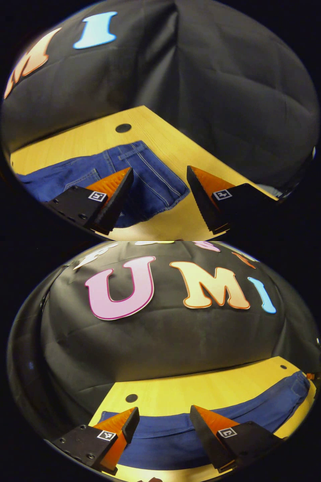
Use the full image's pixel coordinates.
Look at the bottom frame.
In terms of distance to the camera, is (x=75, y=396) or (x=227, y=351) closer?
(x=227, y=351)

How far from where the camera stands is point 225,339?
0.384m

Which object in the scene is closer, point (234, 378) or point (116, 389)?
point (234, 378)

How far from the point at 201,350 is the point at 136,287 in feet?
1.249

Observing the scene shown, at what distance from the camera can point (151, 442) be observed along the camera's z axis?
0.204 metres

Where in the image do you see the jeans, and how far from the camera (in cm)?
[246, 413], 21.5 cm

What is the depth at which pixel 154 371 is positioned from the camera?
475 mm

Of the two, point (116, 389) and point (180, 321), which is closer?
point (180, 321)

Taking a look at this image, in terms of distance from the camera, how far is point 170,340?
396 millimetres

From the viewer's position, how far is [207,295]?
299mm

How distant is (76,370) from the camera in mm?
455

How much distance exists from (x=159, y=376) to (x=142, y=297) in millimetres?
386

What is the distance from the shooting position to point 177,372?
47.8 cm

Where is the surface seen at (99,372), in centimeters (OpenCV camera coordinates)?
(-31.0, 5.9, 47.8)

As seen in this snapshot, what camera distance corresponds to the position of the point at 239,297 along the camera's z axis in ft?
0.930

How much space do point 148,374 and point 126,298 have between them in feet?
1.224

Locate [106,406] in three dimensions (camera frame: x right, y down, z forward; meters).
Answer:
(-0.227, 0.210, 0.367)

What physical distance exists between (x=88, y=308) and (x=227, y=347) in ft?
2.056
